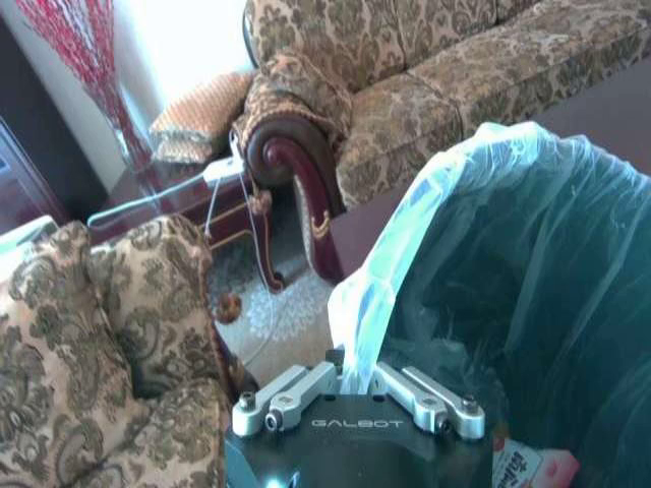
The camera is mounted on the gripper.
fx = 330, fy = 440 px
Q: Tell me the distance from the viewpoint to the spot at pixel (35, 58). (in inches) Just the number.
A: 69.0
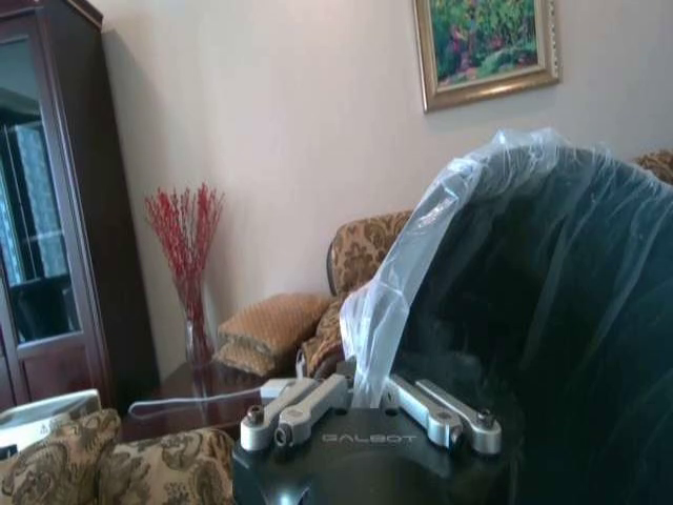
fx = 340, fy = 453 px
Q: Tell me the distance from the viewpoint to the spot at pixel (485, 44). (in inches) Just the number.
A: 77.9
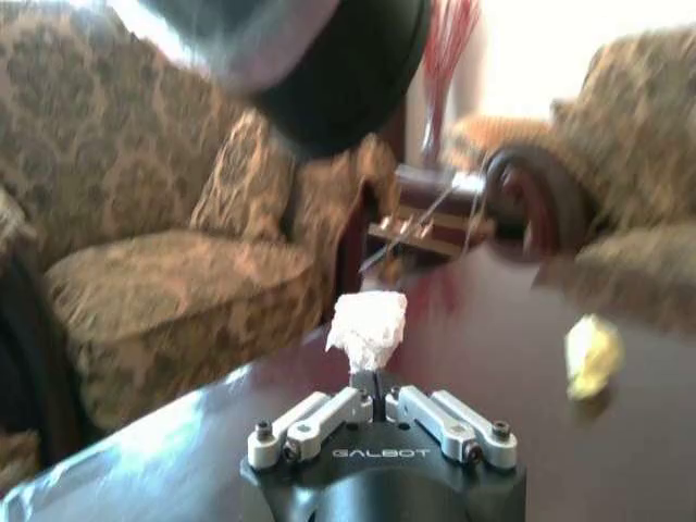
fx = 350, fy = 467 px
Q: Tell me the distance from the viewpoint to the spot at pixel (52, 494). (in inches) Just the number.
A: 9.5
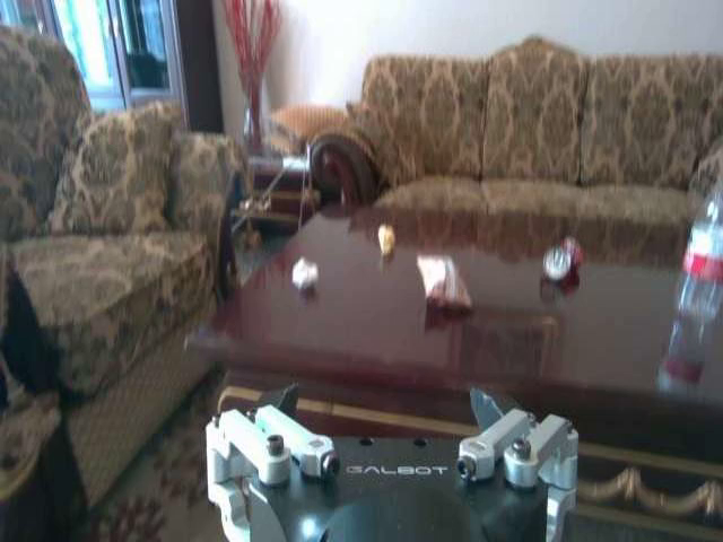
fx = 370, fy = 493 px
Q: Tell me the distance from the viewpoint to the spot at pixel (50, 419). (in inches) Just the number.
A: 27.7
